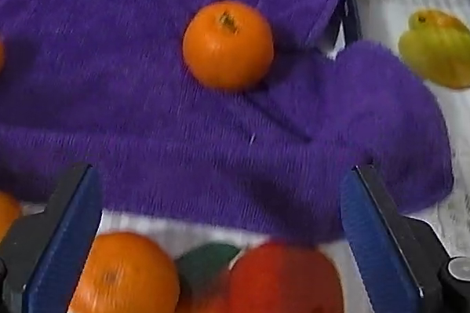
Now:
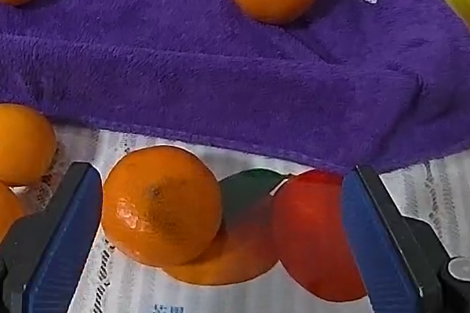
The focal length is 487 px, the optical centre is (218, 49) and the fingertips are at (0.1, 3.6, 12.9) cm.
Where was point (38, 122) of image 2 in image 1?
[8, 206]
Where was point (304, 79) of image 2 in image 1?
[253, 160]
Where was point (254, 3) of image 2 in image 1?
[209, 75]
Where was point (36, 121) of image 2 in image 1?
[7, 205]
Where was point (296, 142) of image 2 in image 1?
[253, 214]
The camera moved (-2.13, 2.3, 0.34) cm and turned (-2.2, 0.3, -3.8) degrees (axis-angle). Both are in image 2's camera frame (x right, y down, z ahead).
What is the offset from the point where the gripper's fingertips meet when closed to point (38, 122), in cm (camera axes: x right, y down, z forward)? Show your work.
In image 1: (8, 206)
Lens distortion: too large to triangulate
Depth: about 17.0 cm
Right of the camera: about -6.7 cm
Down from the camera: about 2.7 cm
From the fingertips = (right, down, depth) - fingertips = (-6.7, 2.7, 17.0) - (0.1, 3.6, 12.9) = (-6.8, -0.9, 4.1) cm
Is that point where the fingertips would close? no
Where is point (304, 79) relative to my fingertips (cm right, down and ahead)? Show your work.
In image 1: (253, 160)
Lens distortion: small
Corrected for the turn = (253, 160) rotated by (2.2, -0.3, 3.8) degrees = (243, 142)
Parallax in y = 142 - 79 = 63 px
Pixels from centre = 142 - 49 = 93 px
Depth = (focal length * move down - pixels from centre * move ahead) / parallax = (487 * 2.3 - 93 * 0.34) / 63 = (1120.1 - 31.62) / 63 = 1088.48 / 63 = 17.3 cm
Right of the camera = (x - centre x) * depth / focal length = (304 - 218) * 17.3 / 487 = 3.1 cm
Down from the camera = (y - centre y) * depth / focal length = (79 - 49) * 17.3 / 487 = 1.1 cm
From the fingertips = (right, down, depth) - fingertips = (3.1, 1.1, 17.3) - (0.1, 3.6, 12.9) = (3.0, -2.5, 4.4) cm
Is that point where the fingertips would close? no
